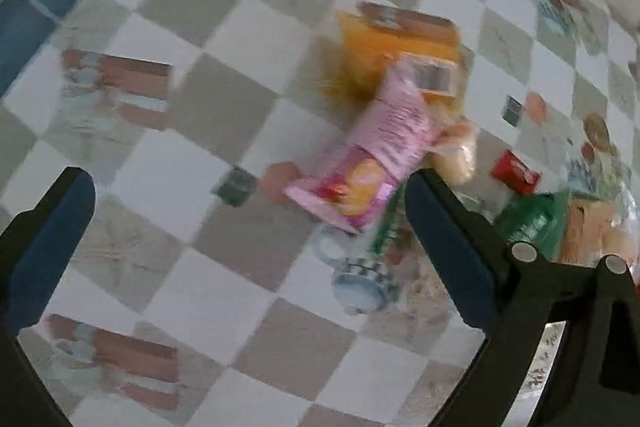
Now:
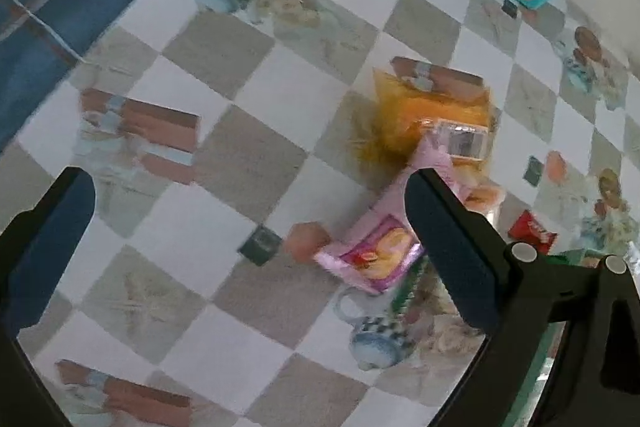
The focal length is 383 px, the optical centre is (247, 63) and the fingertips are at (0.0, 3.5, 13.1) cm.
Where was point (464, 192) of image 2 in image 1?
[437, 126]
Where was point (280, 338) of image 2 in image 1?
[261, 282]
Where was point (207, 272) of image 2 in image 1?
[185, 215]
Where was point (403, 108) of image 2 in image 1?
[369, 47]
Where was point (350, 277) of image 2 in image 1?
[327, 215]
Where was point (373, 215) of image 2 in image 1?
[343, 148]
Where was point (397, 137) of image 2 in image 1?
[364, 74]
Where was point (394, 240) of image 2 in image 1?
[366, 171]
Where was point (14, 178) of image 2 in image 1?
[1, 139]
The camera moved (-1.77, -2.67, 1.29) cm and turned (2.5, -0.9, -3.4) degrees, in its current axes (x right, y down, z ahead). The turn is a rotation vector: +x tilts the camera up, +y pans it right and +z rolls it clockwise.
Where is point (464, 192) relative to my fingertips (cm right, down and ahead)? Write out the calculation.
Same point in image 1: (437, 126)
Lens distortion: too large to triangulate
Depth by eye ≈ 22.4 cm
Right of the camera ≈ 15.1 cm
Down from the camera ≈ 8.9 cm
From the fingertips = (right, down, depth) − fingertips = (15.1, 8.9, 22.4) − (0.0, 3.5, 13.1) = (15.1, 5.4, 9.3) cm
Between the fingers? no
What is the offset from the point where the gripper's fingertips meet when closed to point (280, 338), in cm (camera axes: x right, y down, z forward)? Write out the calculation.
Same point in image 1: (261, 282)
Lens distortion: too large to triangulate
Depth by eye ≈ 20.1 cm
Right of the camera ≈ 2.2 cm
Down from the camera ≈ 17.8 cm
From the fingertips = (right, down, depth) − fingertips = (2.2, 17.8, 20.1) − (0.0, 3.5, 13.1) = (2.2, 14.3, 7.0) cm
Between the fingers? no
